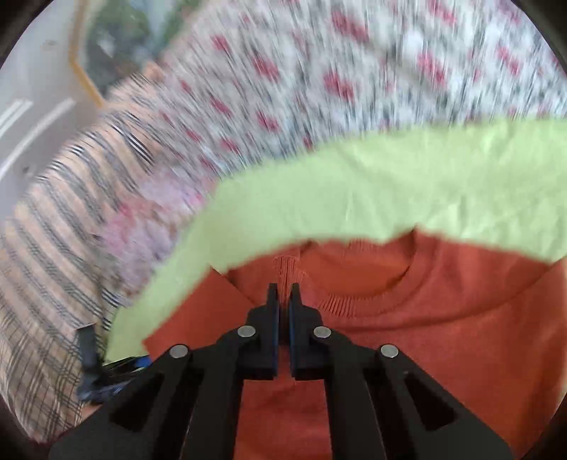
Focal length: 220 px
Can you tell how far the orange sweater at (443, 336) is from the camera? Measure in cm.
11cm.
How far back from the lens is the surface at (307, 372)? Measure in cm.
7cm.
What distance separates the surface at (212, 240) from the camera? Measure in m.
0.40m.
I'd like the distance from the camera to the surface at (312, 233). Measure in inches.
11in.
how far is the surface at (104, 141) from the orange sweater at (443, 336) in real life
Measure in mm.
796mm.
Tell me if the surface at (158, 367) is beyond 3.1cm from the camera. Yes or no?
Yes.
